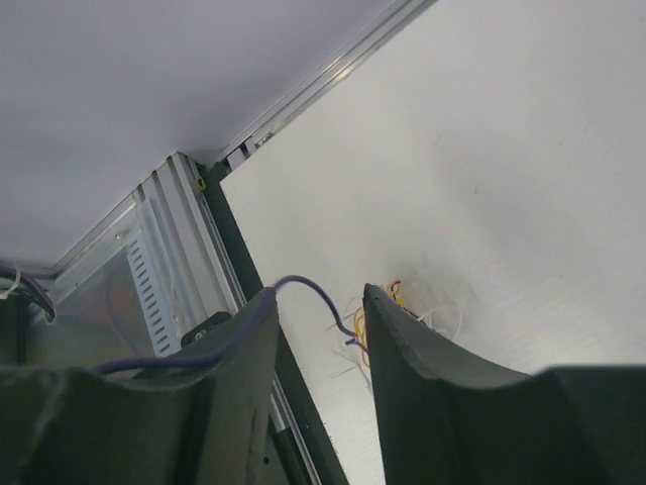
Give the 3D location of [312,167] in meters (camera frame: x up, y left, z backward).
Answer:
(0.081, 0.012, -0.398)

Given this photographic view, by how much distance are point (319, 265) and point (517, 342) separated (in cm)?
18.0

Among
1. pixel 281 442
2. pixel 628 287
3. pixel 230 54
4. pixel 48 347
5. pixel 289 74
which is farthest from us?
pixel 48 347

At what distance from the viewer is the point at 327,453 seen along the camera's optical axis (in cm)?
34.7

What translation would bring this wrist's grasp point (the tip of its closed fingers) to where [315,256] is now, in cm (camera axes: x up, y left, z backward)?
(1.0, 0.7, -23.1)

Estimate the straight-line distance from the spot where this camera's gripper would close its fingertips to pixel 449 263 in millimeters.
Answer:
202

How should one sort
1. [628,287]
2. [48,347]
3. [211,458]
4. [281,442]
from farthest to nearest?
1. [48,347]
2. [281,442]
3. [628,287]
4. [211,458]

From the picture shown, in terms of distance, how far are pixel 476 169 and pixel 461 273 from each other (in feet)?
0.285

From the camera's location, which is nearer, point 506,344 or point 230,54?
point 506,344

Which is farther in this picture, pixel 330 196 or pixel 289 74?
pixel 289 74

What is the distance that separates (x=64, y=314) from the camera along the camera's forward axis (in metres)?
0.541

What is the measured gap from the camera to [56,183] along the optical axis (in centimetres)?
45.3

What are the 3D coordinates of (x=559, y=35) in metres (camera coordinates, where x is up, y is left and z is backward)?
(0.168, -0.187, -0.310)

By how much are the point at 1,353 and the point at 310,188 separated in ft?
1.699

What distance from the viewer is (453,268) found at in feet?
1.051

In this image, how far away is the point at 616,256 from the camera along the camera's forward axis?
27.2 centimetres

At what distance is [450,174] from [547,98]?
0.301ft

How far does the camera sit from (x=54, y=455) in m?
0.032

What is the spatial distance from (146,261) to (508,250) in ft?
1.318

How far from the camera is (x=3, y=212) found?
455mm

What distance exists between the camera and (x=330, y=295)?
14.44 inches

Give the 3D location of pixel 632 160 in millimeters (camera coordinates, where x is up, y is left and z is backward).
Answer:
(62, -218, -276)

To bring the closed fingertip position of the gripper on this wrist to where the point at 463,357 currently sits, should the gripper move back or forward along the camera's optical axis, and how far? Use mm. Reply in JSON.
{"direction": "back", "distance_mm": 68}

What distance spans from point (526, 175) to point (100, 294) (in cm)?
51.2

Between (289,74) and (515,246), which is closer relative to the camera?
(515,246)

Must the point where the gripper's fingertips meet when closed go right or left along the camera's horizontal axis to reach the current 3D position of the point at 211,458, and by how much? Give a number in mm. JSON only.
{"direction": "left", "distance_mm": 17}

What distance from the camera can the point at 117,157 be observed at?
458 mm
